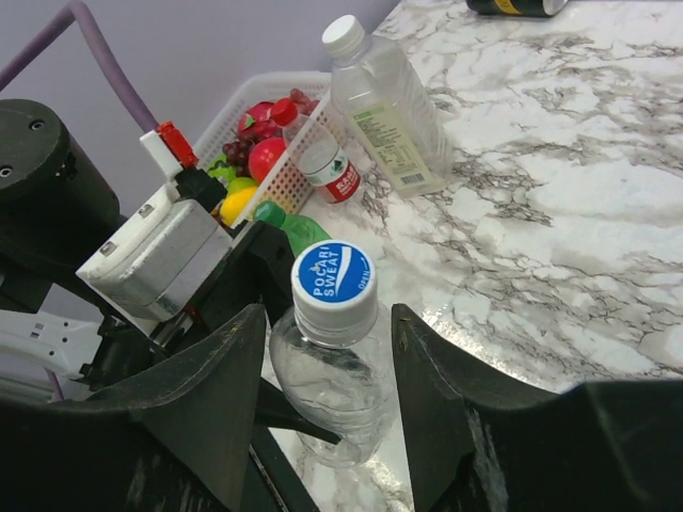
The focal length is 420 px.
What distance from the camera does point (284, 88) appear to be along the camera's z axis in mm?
707

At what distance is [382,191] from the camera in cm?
59.2

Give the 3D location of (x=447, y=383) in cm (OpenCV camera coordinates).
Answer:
(1.9, 2.3, 7.8)

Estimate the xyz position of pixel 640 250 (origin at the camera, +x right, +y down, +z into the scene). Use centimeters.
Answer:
(27.1, -0.7, 37.9)

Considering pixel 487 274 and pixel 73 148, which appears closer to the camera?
pixel 73 148

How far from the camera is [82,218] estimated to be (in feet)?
0.68

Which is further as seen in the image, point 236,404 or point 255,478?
point 255,478

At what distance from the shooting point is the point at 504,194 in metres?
0.49

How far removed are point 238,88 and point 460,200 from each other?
488 millimetres

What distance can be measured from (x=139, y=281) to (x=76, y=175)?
0.10 meters

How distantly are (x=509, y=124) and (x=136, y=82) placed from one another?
1.891 ft

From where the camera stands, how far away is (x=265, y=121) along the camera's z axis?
0.69 meters

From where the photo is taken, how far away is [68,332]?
48.3 cm

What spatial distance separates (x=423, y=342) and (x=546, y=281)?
1.170 ft

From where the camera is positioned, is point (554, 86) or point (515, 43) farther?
point (515, 43)

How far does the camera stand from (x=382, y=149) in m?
0.48

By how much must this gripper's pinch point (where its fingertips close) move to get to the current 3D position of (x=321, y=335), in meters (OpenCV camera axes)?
(-0.002, 0.009, 0.005)

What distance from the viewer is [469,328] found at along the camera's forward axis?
42.8cm

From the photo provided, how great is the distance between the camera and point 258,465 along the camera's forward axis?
18.88 inches

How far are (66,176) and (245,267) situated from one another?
93mm

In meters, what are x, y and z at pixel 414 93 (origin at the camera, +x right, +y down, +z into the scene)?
(0.075, -0.177, 0.447)

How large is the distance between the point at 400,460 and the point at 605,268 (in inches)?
10.41

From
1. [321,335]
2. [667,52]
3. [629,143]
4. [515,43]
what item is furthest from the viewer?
[515,43]

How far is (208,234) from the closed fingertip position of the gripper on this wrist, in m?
0.05

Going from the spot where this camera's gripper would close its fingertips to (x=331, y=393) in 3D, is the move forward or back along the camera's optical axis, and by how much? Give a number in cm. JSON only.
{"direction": "forward", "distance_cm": 3.9}

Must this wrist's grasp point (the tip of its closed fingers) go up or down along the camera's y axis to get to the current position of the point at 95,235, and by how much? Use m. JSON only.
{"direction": "up", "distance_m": 0.032}

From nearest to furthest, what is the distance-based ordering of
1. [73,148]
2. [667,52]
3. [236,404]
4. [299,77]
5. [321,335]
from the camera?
1. [236,404]
2. [321,335]
3. [73,148]
4. [667,52]
5. [299,77]
